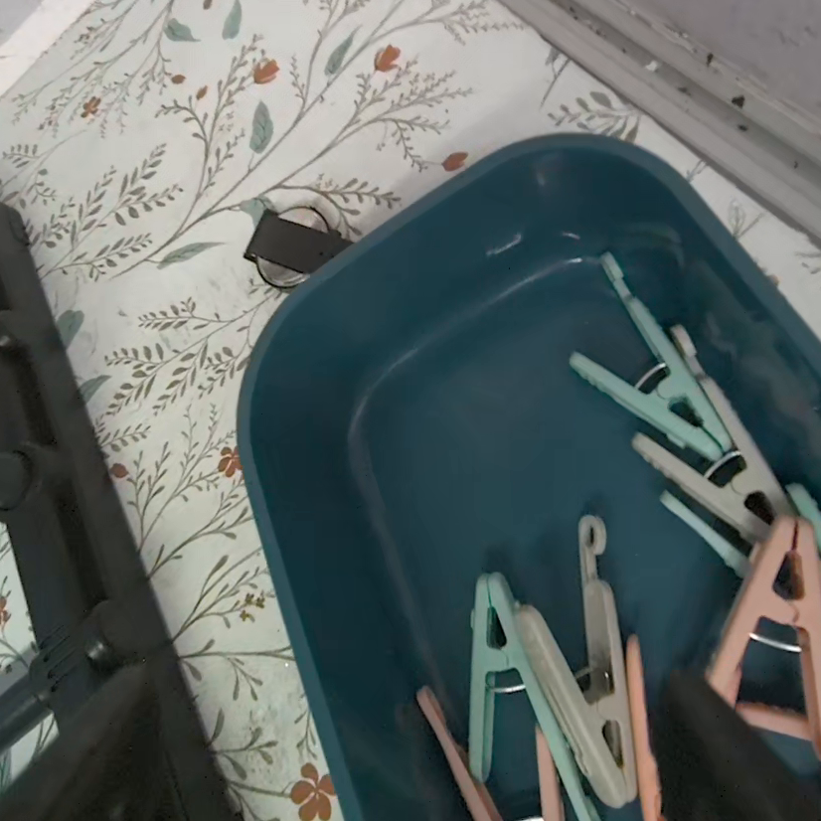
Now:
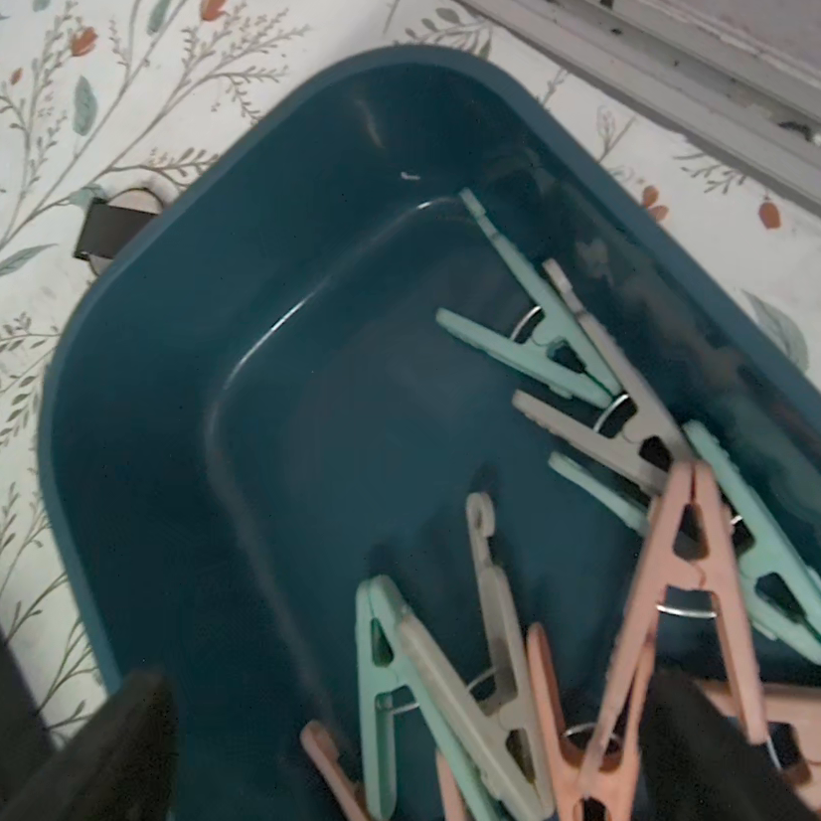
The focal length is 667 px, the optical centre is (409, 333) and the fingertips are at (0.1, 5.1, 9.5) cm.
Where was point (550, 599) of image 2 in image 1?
[646, 617]
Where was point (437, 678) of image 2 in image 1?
[550, 665]
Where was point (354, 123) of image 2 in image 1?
[529, 188]
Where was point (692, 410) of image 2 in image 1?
[795, 475]
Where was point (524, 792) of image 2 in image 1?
[613, 775]
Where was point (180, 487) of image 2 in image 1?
[330, 469]
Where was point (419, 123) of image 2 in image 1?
[582, 196]
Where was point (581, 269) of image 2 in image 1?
[707, 338]
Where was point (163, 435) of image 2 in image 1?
[323, 424]
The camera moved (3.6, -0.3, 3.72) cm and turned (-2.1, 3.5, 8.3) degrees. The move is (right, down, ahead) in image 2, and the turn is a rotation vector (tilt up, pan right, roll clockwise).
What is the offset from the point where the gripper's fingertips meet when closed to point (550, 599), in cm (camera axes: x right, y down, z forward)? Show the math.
Match in image 1: (646, 617)
Lens distortion: small
Corrected for the turn = (646, 617) rotated by (2.1, -3.5, -8.3) degrees = (633, 550)
Disparity in x = 633 - 550 = 83 px
Pixels from centre = 633 - 409 = 224 px
Depth = (focal length × move right - pixels from centre × move ahead) / disparity = (667 × 3.6 - 224 × 3.72) / 83 = (2401.2 - 833.28) / 83 = 1567.92 / 83 = 18.9 cm
Right of the camera ≈ 4.0 cm
Down from the camera ≈ 7.0 cm
Offset = (right, down, depth) - fingertips = (4.0, 7.0, 18.9) - (0.1, 5.1, 9.5) = (3.9, 1.9, 9.4) cm
Between the fingers? no
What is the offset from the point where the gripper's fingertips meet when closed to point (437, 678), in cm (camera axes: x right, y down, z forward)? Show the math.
Match in image 1: (550, 665)
Lens distortion: small
Corrected for the turn = (550, 665) rotated by (2.1, -3.5, -8.3) degrees = (549, 611)
Disparity in x = 549 - 437 = 112 px
Pixels from centre = 549 - 409 = 140 px
Depth = (focal length × move right - pixels from centre × move ahead) / disparity = (667 × 3.6 - 140 × 3.72) / 112 = (2401.2 - 520.8) / 112 = 1880.4 / 112 = 16.8 cm
Right of the camera ≈ 0.7 cm
Down from the camera ≈ 8.1 cm
Offset = (right, down, depth) - fingertips = (0.7, 8.1, 16.8) - (0.1, 5.1, 9.5) = (0.6, 3.0, 7.3) cm
Between the fingers? no
